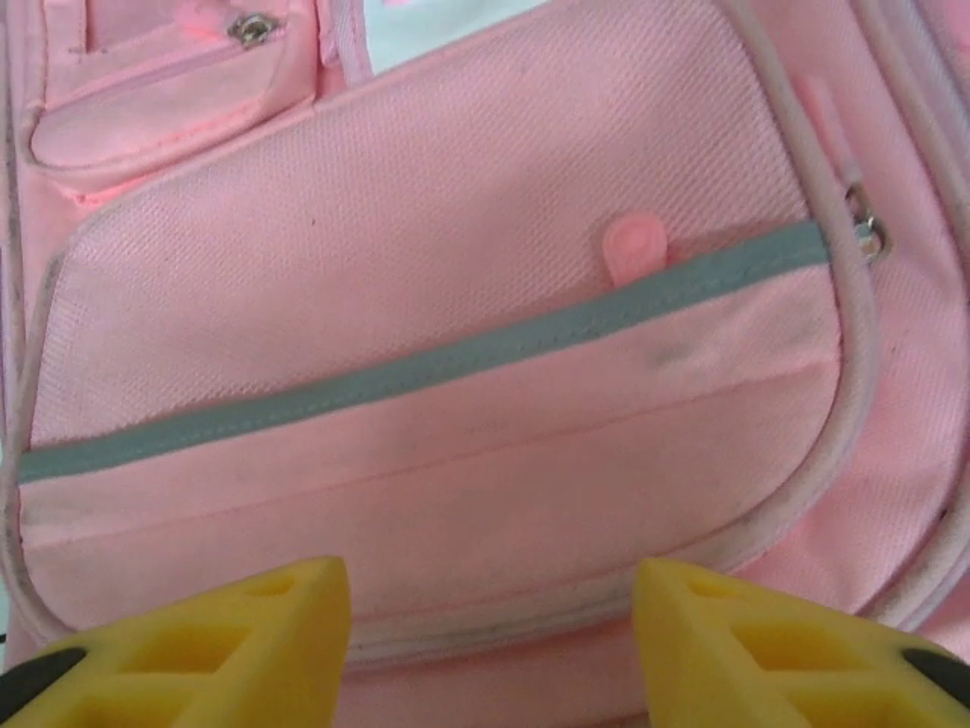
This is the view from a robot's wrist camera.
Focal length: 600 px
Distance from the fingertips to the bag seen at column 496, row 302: 7 centimetres.
